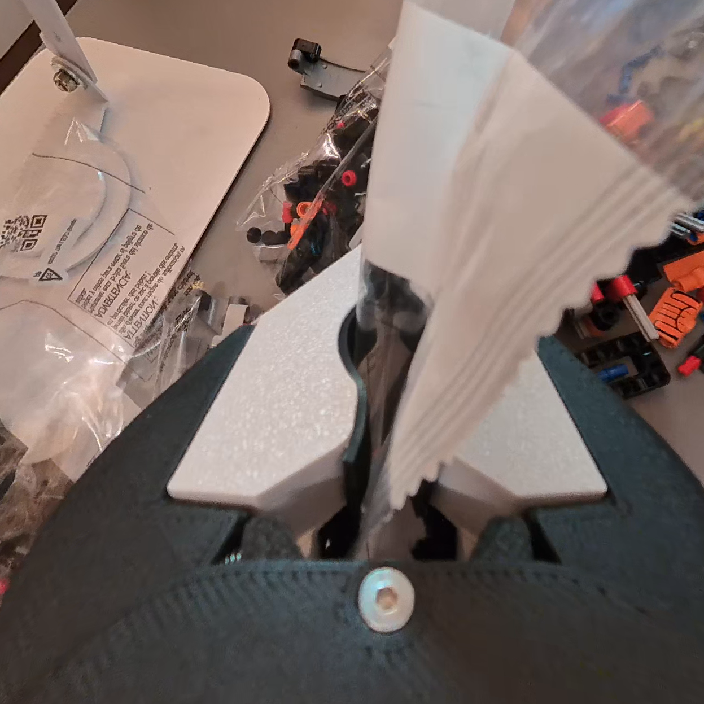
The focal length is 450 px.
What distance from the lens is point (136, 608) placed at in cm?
5.6

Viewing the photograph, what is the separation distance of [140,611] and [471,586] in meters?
0.036

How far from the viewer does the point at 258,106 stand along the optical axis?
0.246 m

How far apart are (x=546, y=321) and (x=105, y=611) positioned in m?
0.060

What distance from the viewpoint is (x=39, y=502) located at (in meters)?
0.210

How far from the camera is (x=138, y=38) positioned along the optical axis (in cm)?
27.7

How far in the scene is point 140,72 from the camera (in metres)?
0.265

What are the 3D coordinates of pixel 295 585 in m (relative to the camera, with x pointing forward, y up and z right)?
(0.056, -0.025, -0.006)

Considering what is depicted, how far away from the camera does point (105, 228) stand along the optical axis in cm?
23.6

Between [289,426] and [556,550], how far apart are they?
0.137ft

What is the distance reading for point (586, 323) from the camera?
0.182 meters

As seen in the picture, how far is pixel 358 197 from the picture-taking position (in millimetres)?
164

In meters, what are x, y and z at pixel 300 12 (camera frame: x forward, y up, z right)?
(0.263, 0.218, -0.032)

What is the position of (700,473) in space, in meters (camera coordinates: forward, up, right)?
(0.174, -0.045, 0.137)

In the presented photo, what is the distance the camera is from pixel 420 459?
73 mm
